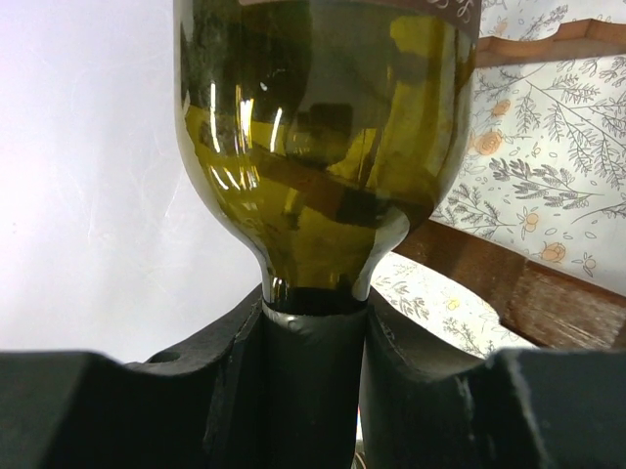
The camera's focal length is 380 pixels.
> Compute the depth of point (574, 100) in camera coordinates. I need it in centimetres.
34.3 centimetres
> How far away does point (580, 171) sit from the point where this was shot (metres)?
0.323 metres
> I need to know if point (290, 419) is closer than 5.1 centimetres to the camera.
no
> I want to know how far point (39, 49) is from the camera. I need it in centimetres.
50.8 centimetres
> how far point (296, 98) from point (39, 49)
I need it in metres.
0.608 metres
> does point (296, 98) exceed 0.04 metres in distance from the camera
yes
